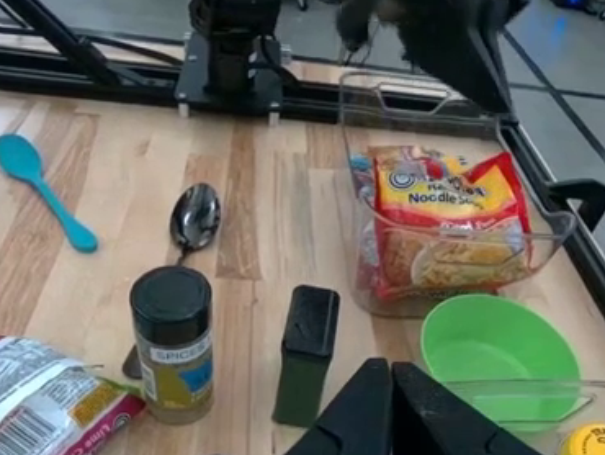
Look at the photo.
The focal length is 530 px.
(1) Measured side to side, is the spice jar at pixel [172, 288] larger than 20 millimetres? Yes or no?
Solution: Yes
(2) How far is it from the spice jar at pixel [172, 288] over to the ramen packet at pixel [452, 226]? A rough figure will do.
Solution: 221 millimetres
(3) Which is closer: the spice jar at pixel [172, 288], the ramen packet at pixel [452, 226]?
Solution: The spice jar
